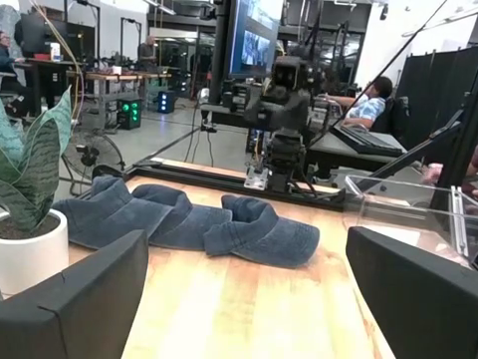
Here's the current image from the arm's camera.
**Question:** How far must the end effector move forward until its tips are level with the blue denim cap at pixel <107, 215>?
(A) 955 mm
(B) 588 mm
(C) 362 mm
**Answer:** C

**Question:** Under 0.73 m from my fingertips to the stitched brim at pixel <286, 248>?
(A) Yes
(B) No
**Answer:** A

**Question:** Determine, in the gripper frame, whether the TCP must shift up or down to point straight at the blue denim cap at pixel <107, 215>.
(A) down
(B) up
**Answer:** A

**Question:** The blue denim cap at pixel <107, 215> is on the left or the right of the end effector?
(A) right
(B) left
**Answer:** B

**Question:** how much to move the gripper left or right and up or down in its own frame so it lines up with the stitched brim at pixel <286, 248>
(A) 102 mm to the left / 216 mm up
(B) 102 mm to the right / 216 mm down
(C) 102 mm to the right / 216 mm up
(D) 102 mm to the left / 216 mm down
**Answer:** B

